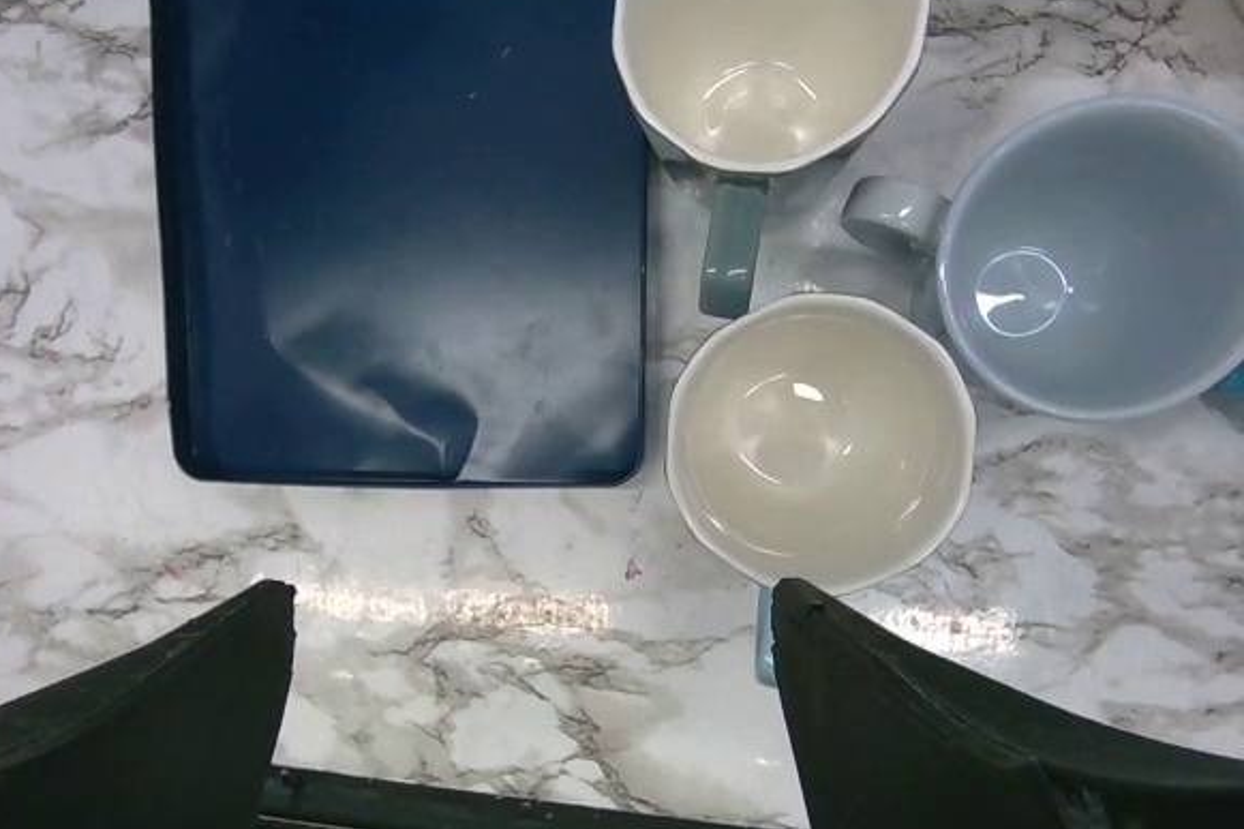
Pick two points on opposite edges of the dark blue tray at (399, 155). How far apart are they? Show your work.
Actual size ≈ 21.3 cm
Opposite edges: (161, 229), (643, 229)
Apparent size = 643 - 161 = 482 px
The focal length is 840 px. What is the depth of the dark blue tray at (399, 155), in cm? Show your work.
Depth = focal length × actual size / apparent size = 840 × 21.3 / 482 = 37.1 cm
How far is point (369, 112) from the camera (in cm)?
35.5
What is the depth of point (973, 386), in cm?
32.2
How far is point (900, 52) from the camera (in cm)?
21.4
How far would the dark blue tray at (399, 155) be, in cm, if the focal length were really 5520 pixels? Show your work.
Depth = focal length × actual size / apparent size = 5520 × 21.3 / 482 = 243.9 cm
